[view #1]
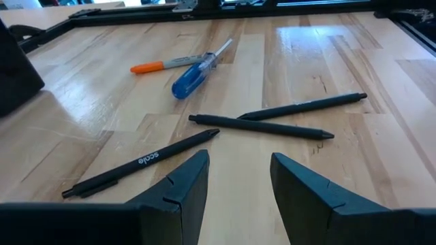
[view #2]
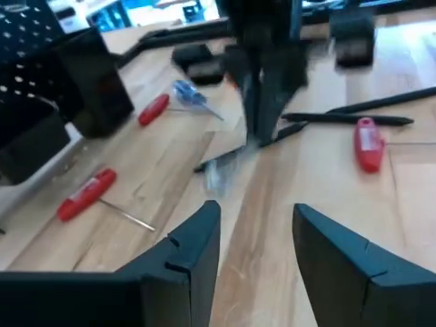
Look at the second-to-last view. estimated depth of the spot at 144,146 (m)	0.224
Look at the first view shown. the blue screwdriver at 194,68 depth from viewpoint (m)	0.296
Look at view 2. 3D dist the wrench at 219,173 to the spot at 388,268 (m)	0.268
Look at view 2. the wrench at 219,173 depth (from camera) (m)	0.324
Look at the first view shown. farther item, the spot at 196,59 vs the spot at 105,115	spot at 196,59
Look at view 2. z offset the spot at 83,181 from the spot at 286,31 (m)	0.135
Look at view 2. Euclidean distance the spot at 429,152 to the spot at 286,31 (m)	0.175
